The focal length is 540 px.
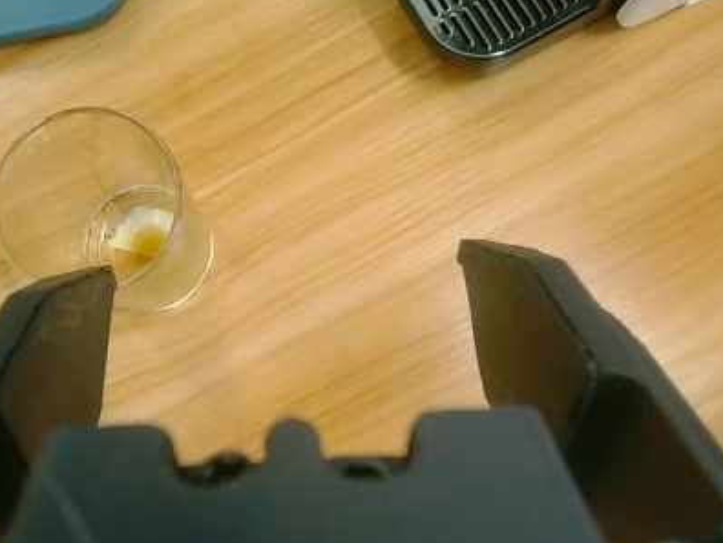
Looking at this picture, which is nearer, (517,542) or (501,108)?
(517,542)

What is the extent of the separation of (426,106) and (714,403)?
0.663 ft

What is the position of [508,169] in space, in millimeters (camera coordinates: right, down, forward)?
(74, -52, 293)

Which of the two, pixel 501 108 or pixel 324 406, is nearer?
pixel 324 406

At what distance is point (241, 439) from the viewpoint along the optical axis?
258 millimetres

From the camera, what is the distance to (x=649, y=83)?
30.7cm

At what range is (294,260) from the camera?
0.905ft

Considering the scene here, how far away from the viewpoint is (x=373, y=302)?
27.6 cm

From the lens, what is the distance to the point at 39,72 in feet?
0.921

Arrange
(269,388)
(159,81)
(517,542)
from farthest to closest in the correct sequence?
(159,81) > (269,388) > (517,542)

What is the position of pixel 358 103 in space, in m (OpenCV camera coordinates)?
(-0.002, -0.088, 0.293)

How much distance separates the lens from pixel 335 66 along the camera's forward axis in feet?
0.968

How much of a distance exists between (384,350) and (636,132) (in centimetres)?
17.0

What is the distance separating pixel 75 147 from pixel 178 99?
85 millimetres

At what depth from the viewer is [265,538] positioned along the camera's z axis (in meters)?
0.047

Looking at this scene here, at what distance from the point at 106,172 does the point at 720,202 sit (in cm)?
31.3

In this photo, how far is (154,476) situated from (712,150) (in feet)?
1.083

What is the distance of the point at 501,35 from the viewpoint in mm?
283

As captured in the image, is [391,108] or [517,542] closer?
[517,542]

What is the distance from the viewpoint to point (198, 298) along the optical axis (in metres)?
0.268

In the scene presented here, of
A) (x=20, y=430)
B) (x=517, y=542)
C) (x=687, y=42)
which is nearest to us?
(x=517, y=542)

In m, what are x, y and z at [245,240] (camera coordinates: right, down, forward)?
(-0.060, -0.016, 0.275)
